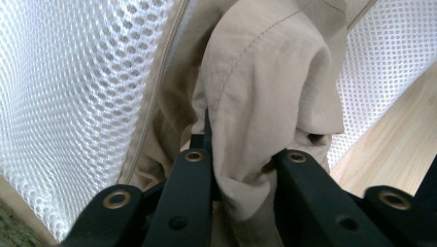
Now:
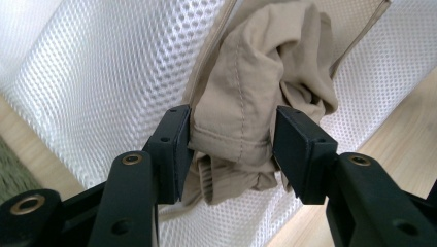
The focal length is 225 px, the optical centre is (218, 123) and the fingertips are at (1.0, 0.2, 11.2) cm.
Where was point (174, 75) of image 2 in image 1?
[127, 66]
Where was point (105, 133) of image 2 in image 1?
[50, 139]
